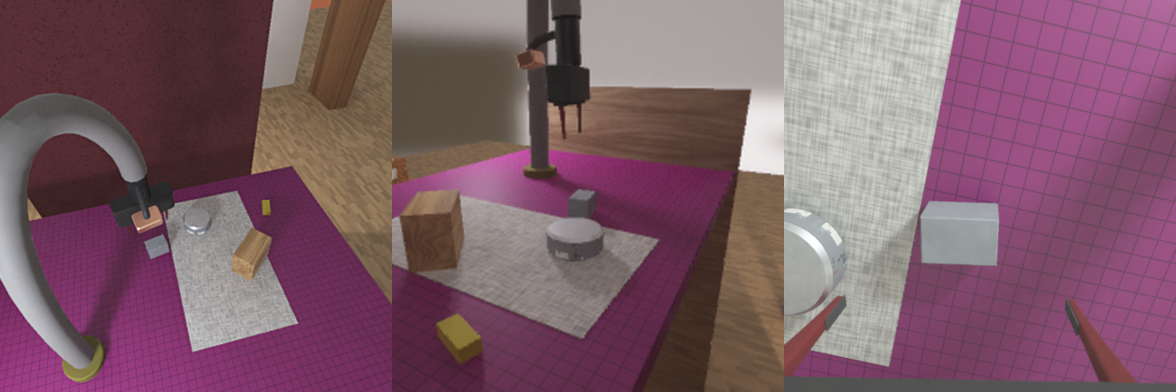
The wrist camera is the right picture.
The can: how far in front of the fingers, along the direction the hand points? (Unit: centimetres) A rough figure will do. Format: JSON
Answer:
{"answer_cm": 12}
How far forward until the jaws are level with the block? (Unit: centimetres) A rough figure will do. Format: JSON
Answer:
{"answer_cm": 11}
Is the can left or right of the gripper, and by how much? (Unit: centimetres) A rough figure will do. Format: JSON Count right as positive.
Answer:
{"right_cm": -12}
